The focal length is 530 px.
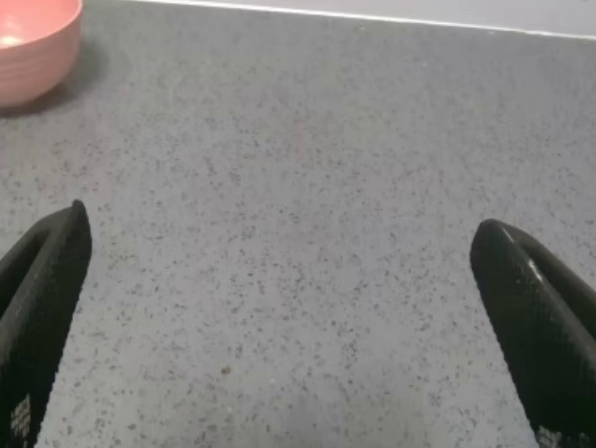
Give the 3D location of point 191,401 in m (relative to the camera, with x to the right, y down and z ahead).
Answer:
(-0.056, 0.093, 0.265)

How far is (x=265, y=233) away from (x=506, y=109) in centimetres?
29.5

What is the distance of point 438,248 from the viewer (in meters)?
0.38

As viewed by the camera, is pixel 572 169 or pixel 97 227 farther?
pixel 572 169

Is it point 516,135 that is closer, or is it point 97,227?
point 97,227

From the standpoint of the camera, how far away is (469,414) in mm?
286

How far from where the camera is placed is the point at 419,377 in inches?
11.73

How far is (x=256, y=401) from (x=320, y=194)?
175 millimetres

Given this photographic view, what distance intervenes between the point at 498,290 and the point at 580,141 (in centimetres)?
44.2

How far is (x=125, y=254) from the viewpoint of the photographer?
0.33 metres

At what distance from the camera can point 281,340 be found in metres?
0.30

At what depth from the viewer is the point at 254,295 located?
1.055 ft

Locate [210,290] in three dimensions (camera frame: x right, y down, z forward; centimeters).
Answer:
(-5.4, 4.1, 32.0)

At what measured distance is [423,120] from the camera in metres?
0.49

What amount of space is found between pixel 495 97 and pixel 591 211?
16.1 cm

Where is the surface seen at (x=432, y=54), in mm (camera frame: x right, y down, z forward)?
(141, -180, 591)

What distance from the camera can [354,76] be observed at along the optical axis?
53.5 cm

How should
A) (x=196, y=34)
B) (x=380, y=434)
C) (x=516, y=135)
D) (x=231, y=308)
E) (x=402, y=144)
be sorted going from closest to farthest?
1. (x=380, y=434)
2. (x=231, y=308)
3. (x=402, y=144)
4. (x=516, y=135)
5. (x=196, y=34)

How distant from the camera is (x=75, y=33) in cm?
40.8

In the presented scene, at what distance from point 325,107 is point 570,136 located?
22.1 cm

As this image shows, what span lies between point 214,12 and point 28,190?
340 mm

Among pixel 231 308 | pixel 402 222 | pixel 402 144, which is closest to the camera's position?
pixel 231 308

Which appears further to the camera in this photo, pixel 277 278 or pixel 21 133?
pixel 21 133
